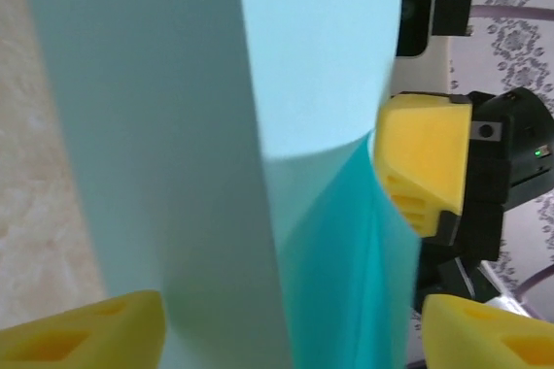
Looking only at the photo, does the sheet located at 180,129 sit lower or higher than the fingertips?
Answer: higher
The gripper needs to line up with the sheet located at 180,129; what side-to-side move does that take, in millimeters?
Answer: 23 millimetres left
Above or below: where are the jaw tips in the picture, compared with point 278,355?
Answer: above
